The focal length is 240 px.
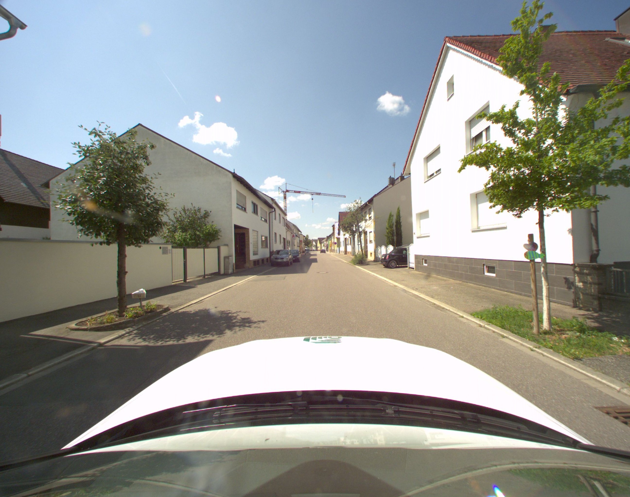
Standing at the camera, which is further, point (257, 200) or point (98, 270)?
point (257, 200)

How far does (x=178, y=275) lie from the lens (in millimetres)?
10916

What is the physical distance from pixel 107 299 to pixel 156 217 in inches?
139

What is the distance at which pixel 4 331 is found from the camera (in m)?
4.52

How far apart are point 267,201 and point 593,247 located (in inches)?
1032

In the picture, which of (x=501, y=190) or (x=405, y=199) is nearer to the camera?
(x=501, y=190)

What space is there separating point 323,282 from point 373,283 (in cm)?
215

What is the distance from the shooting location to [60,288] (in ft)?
20.1

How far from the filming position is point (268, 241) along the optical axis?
26.8 m

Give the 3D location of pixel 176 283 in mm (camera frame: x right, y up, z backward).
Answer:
(-6543, -1643, -10790)

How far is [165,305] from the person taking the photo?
629 cm

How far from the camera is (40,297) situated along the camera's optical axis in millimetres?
5706

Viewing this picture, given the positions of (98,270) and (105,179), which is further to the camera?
(98,270)

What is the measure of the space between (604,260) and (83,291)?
43.3ft

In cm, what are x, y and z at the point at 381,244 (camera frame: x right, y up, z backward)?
(676, 29, -2560)

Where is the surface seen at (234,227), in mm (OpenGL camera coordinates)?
(-5820, 1340, -16139)

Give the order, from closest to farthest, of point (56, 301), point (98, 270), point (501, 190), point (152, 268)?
point (501, 190)
point (56, 301)
point (98, 270)
point (152, 268)

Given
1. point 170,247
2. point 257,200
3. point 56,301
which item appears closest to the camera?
point 56,301

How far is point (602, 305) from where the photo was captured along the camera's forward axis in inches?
190

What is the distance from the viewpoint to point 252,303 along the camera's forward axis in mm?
6758

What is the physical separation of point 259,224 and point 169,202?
55.7 ft

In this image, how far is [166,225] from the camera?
6.19 meters

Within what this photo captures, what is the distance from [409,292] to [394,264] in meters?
8.88
